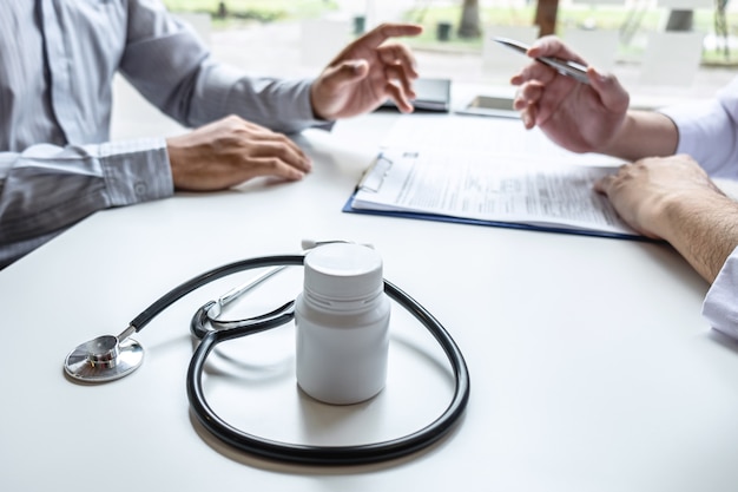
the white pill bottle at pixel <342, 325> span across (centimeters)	5.1
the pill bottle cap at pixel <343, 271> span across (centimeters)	4.1
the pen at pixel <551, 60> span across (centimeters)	0.9
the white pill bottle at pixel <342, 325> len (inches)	3.4
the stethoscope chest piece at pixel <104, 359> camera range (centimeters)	54.8
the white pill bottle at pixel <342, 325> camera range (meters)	0.498
